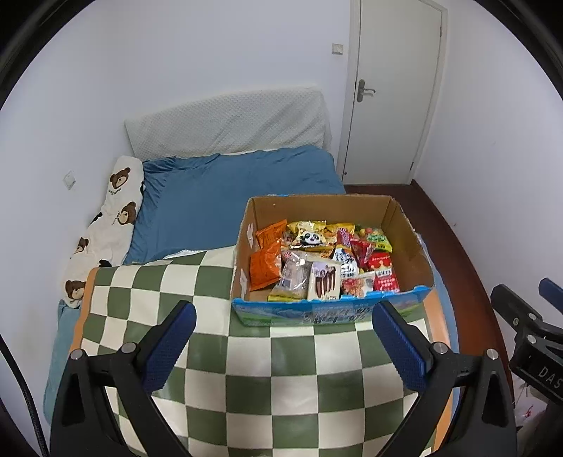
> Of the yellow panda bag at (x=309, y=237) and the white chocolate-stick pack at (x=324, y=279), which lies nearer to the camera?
the white chocolate-stick pack
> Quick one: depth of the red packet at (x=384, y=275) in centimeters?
39.9cm
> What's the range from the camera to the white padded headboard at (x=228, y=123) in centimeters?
134.9cm
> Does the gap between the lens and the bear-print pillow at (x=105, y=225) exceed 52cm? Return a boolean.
true
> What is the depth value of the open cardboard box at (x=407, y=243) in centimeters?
40.2cm
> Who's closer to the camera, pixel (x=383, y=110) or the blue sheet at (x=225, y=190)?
the blue sheet at (x=225, y=190)
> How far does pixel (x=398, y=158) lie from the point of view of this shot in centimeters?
181.8cm
